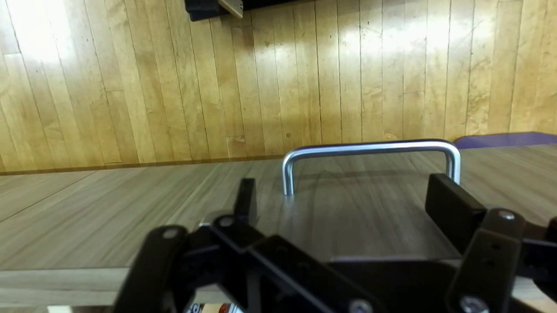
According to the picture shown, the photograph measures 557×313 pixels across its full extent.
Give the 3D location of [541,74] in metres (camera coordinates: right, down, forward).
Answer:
(0.690, -0.218, 0.846)

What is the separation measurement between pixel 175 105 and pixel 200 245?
2.936 ft

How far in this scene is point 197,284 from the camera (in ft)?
0.385

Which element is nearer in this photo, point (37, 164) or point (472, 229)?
point (472, 229)

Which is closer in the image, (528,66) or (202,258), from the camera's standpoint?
(202,258)

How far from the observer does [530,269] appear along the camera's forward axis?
11.5cm

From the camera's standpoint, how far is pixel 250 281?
0.098m

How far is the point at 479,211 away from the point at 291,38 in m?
0.820

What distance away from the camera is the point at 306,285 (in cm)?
7.9

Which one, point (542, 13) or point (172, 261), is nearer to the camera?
point (172, 261)

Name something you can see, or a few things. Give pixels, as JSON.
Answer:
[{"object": "handle", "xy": [369, 149]}]

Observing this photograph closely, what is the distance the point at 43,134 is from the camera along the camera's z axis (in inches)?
39.33

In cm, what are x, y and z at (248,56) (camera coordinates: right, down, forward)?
(-9.1, -27.9, 88.9)

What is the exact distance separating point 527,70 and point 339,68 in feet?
1.620

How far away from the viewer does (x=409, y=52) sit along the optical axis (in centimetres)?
85.4

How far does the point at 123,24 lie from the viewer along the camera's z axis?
0.893 m

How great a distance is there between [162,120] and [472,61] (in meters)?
0.884

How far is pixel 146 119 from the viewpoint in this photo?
96.0 cm
